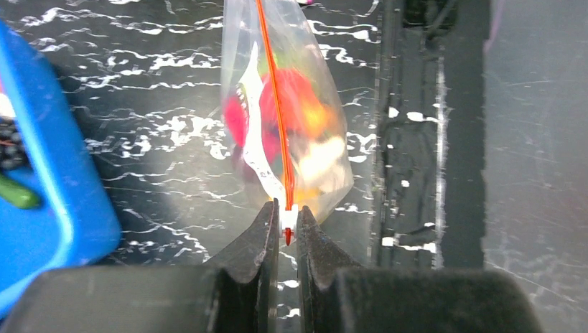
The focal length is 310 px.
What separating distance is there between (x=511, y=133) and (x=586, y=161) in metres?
0.089

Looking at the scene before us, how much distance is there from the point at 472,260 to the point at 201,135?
37.5cm

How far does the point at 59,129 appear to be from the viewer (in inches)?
15.03

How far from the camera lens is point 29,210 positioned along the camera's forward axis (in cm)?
42.5

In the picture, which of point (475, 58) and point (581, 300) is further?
point (475, 58)

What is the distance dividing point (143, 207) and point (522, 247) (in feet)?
1.553

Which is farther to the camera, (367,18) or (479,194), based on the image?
(367,18)

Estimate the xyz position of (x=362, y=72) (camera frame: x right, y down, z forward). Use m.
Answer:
(0.093, -0.128, 0.423)

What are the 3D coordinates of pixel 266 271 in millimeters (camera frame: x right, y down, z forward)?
(-7, 26, 76)

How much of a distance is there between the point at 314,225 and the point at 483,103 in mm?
383

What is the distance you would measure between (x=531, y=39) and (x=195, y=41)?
0.462 meters

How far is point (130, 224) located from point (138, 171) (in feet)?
0.235

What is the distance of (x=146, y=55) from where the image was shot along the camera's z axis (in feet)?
1.526

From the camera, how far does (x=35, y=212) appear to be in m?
0.423

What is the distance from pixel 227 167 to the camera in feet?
1.360

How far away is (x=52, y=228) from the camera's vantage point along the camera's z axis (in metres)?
0.415

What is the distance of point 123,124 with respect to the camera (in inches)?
17.51

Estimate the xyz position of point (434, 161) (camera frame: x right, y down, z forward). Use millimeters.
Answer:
(175, -7, 388)

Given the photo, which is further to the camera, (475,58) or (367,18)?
(367,18)

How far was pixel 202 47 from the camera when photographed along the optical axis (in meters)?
0.458

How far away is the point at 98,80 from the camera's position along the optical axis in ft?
1.527
